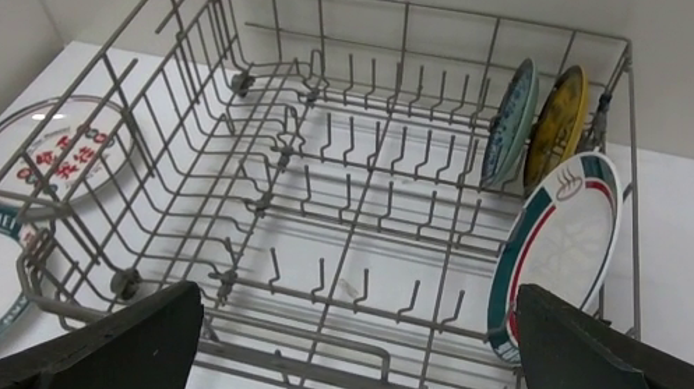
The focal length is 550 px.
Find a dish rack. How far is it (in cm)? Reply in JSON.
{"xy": [300, 133], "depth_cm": 71.6}
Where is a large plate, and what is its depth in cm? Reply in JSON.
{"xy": [564, 233], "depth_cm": 50.6}
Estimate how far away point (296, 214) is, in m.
0.643
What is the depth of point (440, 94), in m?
0.687
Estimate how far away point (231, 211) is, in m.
0.654
